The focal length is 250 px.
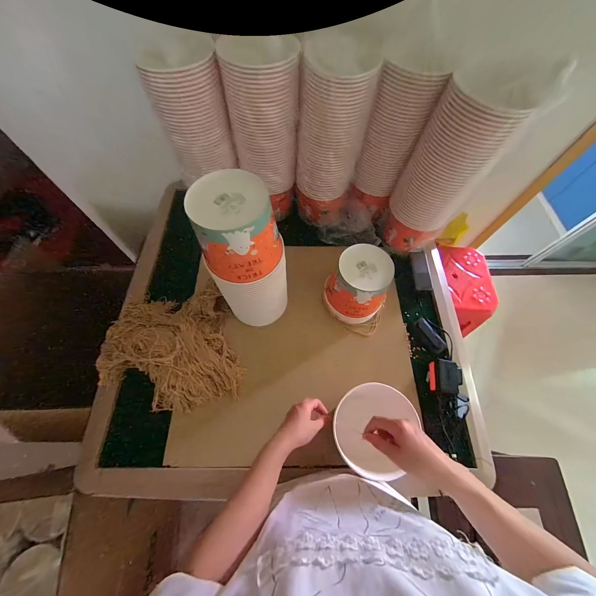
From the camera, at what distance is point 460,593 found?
0.215 m

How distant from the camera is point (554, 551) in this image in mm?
283

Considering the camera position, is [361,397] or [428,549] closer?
[428,549]

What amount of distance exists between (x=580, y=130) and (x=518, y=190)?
0.881ft

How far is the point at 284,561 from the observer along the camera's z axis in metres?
0.247

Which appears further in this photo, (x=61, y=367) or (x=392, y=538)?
(x=61, y=367)

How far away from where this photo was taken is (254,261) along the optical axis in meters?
0.437

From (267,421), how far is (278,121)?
710 mm

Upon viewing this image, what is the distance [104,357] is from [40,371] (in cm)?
28.5

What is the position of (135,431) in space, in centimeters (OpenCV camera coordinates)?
(-41.4, 33.9, 64.1)

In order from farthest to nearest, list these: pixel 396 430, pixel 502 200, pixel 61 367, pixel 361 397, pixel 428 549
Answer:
1. pixel 502 200
2. pixel 61 367
3. pixel 361 397
4. pixel 396 430
5. pixel 428 549

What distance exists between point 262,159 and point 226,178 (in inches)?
10.85

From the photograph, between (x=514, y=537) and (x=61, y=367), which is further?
(x=61, y=367)

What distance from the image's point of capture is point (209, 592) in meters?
0.273

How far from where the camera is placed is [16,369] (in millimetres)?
670

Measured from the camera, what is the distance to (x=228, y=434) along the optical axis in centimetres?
60.2

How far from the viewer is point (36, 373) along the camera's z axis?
28.52 inches

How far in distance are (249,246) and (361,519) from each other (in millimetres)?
403

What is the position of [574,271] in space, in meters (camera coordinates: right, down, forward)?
(2.037, -0.195, 1.860)

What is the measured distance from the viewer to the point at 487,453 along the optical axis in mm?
581

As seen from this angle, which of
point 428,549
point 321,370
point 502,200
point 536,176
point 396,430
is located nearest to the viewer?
point 428,549

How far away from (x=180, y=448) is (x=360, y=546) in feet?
1.539

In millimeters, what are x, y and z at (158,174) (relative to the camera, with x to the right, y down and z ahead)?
(-686, -605, 1237)
